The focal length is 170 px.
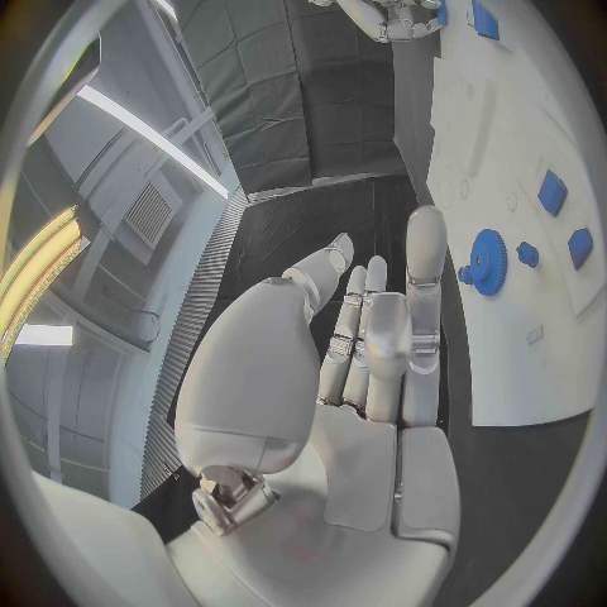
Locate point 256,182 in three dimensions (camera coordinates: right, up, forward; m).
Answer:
(-0.452, 0.881, 1.368)

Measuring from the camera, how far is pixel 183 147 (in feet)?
6.158

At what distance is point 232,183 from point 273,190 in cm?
90.5

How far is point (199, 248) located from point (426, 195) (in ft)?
6.116

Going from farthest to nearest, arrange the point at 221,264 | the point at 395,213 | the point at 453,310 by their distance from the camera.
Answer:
the point at 221,264
the point at 395,213
the point at 453,310

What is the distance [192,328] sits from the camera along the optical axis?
1159 mm

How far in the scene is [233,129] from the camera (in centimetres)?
101.6

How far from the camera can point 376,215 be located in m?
0.975

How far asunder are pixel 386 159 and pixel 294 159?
0.722 meters

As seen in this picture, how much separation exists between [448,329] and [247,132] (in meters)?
1.534

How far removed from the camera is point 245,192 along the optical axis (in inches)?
57.10

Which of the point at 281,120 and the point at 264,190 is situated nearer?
the point at 281,120

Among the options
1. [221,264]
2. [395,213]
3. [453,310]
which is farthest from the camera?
[221,264]

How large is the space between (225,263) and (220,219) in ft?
2.092

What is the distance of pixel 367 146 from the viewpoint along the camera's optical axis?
103.3 cm

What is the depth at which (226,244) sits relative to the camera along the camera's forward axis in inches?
54.61

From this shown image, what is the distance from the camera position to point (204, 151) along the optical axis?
80.22 inches

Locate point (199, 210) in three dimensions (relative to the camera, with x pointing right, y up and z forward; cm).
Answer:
(-140.9, 99.4, 188.2)

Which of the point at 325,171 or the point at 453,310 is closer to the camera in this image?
the point at 453,310

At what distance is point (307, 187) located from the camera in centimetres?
132.2

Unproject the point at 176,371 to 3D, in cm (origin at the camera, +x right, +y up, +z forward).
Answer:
(-101.9, -41.7, 108.6)

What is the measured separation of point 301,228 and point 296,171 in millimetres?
471

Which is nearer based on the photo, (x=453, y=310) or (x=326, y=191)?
(x=453, y=310)
